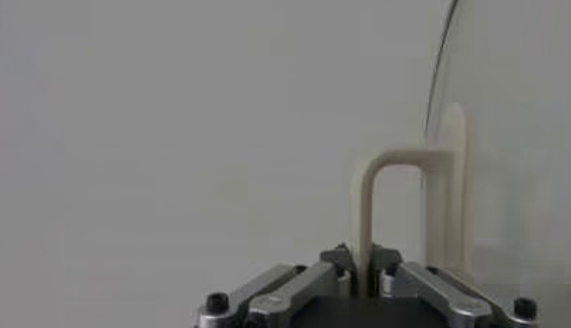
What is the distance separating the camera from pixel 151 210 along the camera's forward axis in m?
0.728

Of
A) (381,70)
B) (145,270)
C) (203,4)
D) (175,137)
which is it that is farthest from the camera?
(145,270)

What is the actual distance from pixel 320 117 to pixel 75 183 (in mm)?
398

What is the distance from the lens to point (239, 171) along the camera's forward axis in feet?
2.215

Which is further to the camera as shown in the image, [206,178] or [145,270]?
[145,270]

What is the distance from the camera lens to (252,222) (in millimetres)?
688

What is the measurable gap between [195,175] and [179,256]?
13.2 centimetres

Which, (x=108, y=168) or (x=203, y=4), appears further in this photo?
(x=108, y=168)

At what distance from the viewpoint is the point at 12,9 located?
28.45 inches

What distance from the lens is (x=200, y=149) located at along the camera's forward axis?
2.236 feet

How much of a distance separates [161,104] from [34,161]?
24.6 cm

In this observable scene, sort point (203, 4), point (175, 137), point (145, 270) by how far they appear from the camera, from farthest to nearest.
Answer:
point (145, 270) → point (175, 137) → point (203, 4)

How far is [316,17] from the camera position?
1.974ft

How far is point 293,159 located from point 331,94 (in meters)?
0.105

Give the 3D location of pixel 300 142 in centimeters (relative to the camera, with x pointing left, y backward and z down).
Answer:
(-2.2, -64.2, -2.9)

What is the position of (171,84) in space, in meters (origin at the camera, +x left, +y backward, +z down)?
(0.158, -0.674, -0.112)

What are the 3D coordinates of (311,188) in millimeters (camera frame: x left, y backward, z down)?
(-38, -652, 33)

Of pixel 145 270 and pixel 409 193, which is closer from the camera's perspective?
pixel 409 193

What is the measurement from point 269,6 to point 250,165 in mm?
217

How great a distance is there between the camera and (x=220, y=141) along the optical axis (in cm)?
67.2

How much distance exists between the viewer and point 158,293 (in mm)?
760

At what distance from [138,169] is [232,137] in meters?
0.158

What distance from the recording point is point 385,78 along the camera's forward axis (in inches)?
23.36
